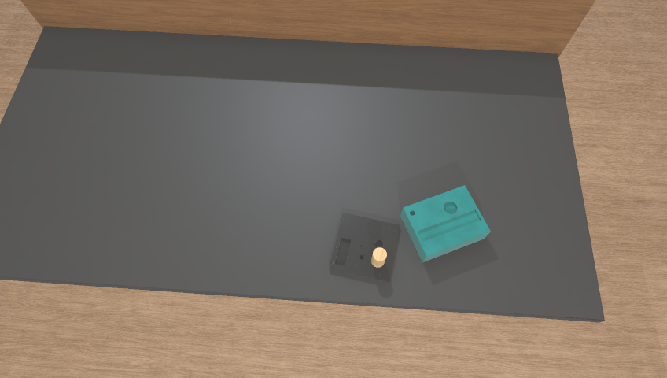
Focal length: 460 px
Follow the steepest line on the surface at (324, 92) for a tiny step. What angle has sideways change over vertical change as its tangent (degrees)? 90
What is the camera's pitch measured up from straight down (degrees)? 25
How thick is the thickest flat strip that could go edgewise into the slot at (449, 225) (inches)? 1.2
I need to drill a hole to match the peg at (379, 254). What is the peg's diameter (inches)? 1.3
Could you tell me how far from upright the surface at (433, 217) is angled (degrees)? 90
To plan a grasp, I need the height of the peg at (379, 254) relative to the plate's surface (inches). 2.2
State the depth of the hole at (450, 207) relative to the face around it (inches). 0.4
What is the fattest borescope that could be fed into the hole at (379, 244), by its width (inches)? 0.9
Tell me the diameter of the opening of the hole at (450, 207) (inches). 1.4
